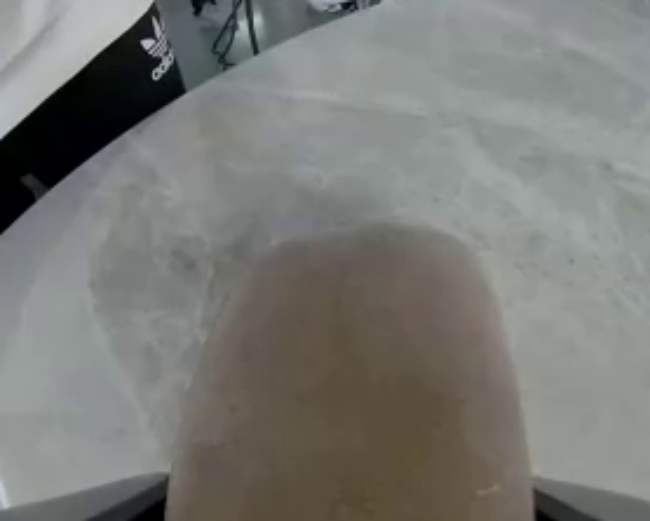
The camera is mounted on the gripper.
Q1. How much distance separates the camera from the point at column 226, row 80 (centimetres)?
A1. Around 20.4 centimetres

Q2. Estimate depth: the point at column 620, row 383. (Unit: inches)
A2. Around 3.8 inches

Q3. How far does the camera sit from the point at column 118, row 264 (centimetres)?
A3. Around 14.6 centimetres

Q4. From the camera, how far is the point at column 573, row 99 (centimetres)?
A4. Around 17.1 centimetres

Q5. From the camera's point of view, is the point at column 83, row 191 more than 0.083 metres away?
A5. Yes

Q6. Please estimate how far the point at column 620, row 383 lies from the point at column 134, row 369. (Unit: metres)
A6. Around 0.181 metres

